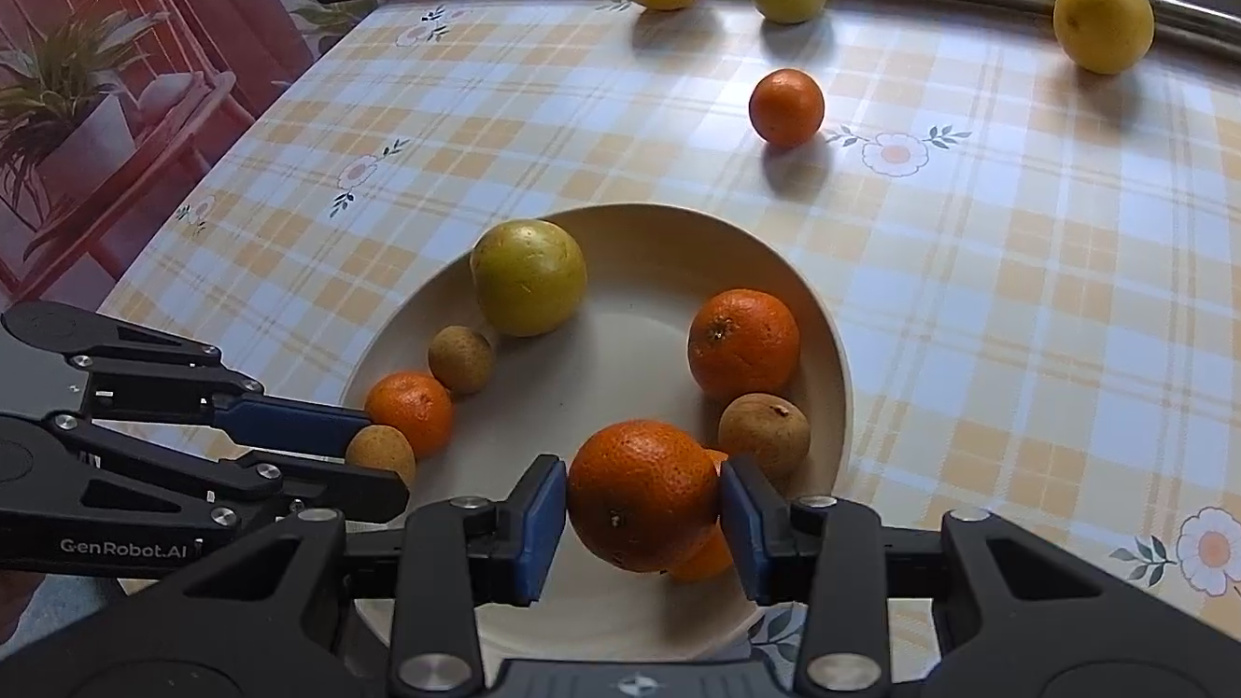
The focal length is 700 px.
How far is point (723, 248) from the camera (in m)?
0.27
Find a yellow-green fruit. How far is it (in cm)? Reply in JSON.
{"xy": [526, 263], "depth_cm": 26.2}
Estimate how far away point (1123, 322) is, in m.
0.22
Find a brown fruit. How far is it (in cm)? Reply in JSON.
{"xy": [764, 427], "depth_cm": 20.8}
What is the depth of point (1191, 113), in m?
0.26
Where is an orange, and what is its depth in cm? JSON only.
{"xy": [640, 499], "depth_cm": 13.1}
